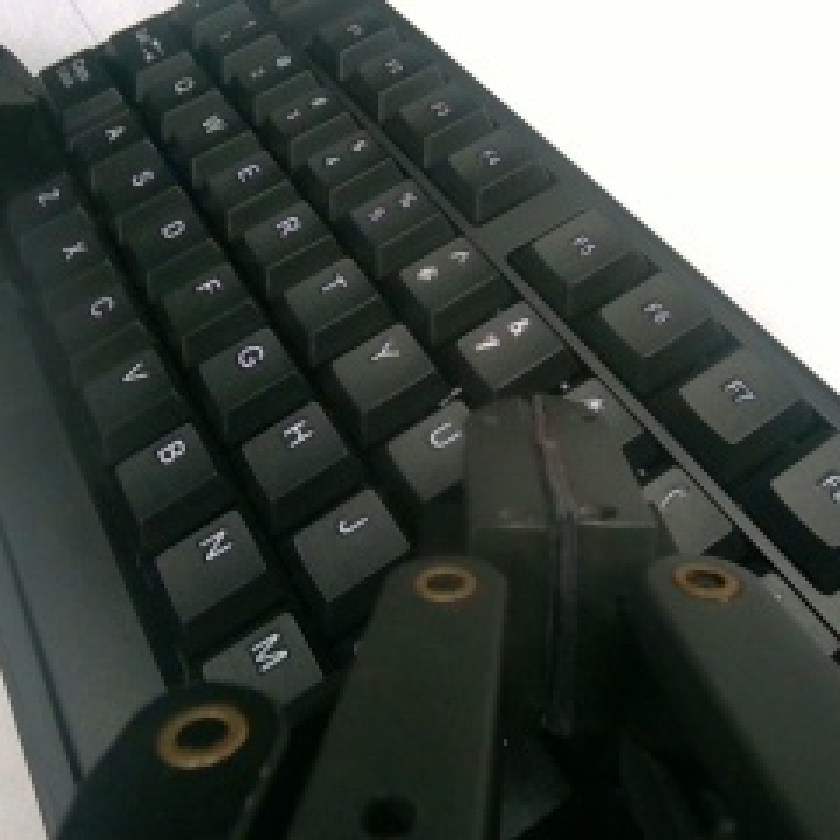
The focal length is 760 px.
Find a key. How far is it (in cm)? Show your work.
Location: (351, 544)
Endpoints: (305, 593), (396, 533)
Apparent size = sqrt((396 - 305)**2 + (593 - 533)**2) = 109 px
True size ~ 1.5 cm
Distance = focal length * true size / apparent size = 760 * 1.5 / 109 = 10.5 cm
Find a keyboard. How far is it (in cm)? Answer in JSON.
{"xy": [316, 260], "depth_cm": 14.0}
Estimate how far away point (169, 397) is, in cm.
12.9
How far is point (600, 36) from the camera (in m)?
0.196
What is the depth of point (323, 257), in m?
0.141
